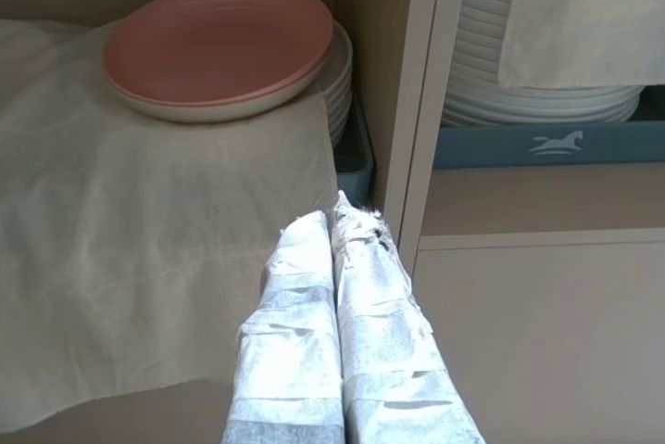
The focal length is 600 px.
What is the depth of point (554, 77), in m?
0.463
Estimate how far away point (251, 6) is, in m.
0.548
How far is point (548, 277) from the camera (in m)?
0.493
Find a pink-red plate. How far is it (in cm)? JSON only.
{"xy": [227, 42], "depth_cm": 52.7}
